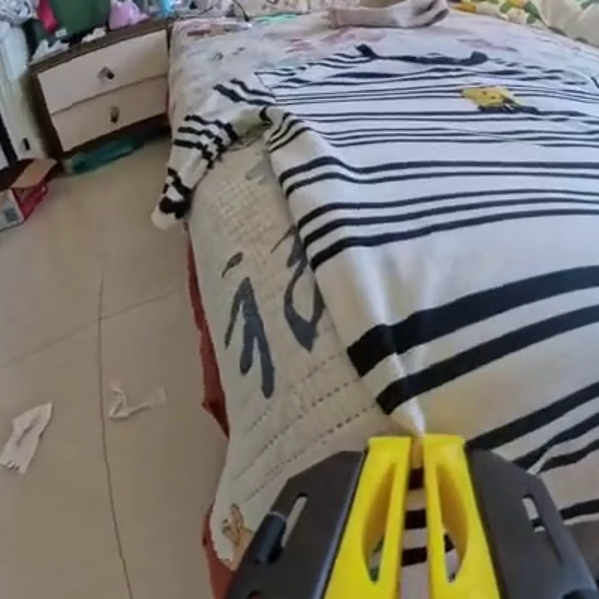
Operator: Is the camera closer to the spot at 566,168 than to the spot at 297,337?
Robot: no
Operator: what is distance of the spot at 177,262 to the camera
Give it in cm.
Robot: approx. 111.8 cm
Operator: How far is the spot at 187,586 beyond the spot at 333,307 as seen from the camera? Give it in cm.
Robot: approx. 35.3 cm
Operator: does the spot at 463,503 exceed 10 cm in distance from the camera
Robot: no
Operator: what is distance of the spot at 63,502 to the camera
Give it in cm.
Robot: approx. 68.2 cm
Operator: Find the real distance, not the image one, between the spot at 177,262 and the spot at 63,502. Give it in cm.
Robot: approx. 63.3 cm
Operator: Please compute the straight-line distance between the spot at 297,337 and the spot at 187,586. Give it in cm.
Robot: approx. 56.2 cm
